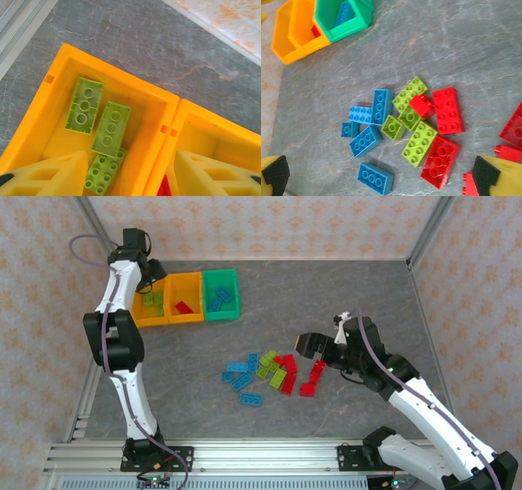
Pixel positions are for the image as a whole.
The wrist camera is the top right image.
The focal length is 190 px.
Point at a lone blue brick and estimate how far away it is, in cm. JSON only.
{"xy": [375, 178], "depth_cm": 32.3}
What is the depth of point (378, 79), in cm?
38.5
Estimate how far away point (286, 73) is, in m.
0.666
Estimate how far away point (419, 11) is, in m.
0.351
